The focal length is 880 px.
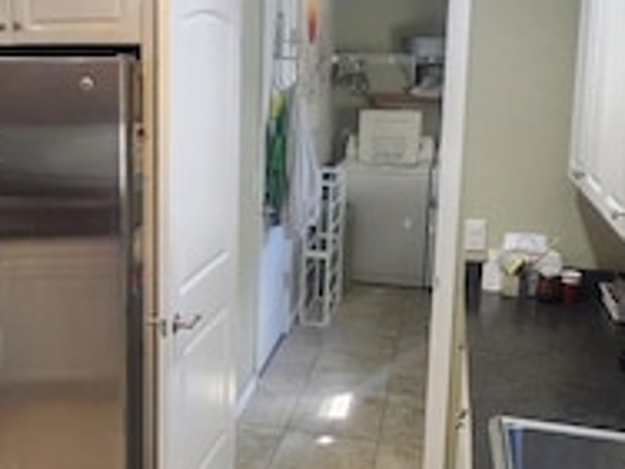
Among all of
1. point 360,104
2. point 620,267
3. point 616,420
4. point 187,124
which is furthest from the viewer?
point 360,104

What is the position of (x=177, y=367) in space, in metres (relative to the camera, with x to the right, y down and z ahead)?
(-0.45, 0.43, 2.82)

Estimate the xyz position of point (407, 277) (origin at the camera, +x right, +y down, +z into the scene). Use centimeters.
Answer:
(60, 29, 638)

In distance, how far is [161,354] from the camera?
275 cm

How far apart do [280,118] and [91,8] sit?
2009mm

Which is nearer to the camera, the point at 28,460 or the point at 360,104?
the point at 28,460

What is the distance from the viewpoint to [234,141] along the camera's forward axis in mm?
3256

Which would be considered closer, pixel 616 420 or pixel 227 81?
pixel 616 420

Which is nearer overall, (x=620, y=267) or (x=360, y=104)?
(x=620, y=267)

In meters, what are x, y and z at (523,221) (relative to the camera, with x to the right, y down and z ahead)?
(0.71, -0.06, 3.29)

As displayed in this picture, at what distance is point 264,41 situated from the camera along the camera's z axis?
4.08m

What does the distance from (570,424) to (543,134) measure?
1.28 m

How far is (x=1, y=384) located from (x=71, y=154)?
83 cm

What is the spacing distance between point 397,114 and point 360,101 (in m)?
0.54

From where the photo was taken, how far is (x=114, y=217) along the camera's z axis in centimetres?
266

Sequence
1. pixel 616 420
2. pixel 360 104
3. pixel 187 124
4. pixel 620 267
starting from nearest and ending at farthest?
1. pixel 616 420
2. pixel 187 124
3. pixel 620 267
4. pixel 360 104

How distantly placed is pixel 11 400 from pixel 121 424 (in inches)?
15.1

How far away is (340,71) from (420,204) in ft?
4.04

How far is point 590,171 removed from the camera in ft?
8.84

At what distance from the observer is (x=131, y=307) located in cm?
277

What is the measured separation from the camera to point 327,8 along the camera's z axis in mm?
6385

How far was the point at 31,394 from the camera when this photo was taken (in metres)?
2.83

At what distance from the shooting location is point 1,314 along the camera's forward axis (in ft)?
9.02
